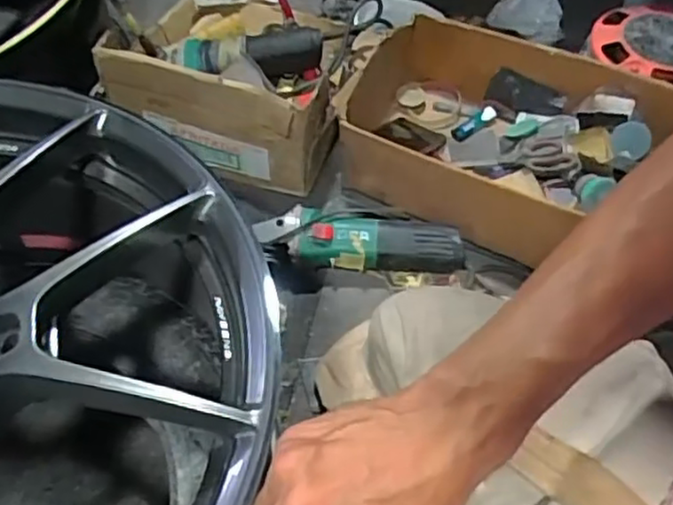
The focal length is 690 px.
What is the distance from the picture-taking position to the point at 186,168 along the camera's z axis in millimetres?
536

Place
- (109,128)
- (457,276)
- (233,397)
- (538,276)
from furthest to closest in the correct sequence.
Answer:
(457,276) > (109,128) > (233,397) > (538,276)

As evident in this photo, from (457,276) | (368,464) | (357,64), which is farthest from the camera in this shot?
(357,64)

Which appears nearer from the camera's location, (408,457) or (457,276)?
(408,457)

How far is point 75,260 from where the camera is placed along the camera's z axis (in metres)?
0.47

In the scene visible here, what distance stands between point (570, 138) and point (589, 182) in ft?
0.30

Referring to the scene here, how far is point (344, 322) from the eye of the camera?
0.87 metres

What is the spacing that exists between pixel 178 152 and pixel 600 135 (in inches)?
23.85

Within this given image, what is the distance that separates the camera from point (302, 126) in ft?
2.87

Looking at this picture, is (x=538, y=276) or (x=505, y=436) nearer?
(x=505, y=436)

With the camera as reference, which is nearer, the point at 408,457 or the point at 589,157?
the point at 408,457

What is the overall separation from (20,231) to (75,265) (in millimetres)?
283

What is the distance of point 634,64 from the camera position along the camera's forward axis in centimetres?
97.2

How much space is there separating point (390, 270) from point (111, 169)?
40.9 centimetres

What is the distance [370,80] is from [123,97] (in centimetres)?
34.8

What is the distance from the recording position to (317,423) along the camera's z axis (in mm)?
339

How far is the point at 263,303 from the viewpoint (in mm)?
453

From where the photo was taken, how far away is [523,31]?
109.3 cm

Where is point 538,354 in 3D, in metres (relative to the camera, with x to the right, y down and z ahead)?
(0.099, 0.050, 0.336)

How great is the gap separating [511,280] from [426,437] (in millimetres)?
604

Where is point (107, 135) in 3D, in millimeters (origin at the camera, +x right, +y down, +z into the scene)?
(-184, -95, 567)

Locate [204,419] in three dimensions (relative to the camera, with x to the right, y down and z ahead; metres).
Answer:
(-0.077, 0.098, 0.415)

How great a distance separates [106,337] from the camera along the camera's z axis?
2.349ft
